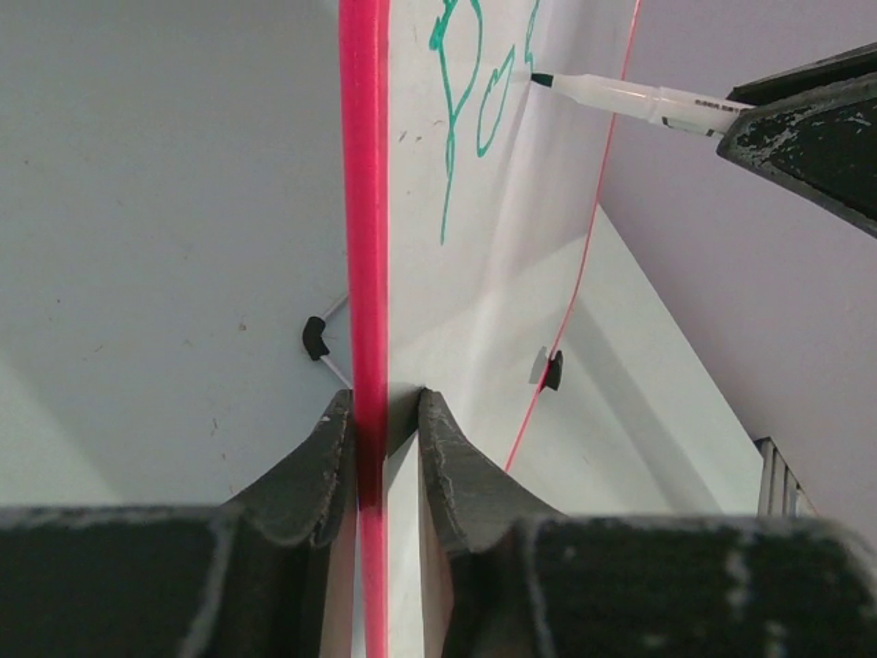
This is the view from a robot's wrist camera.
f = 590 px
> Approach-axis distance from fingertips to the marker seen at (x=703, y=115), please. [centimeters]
The approach-axis offset between the TCP and the marker seen at (x=703, y=115) is 7.1 cm.
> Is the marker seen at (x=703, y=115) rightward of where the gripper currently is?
Yes.
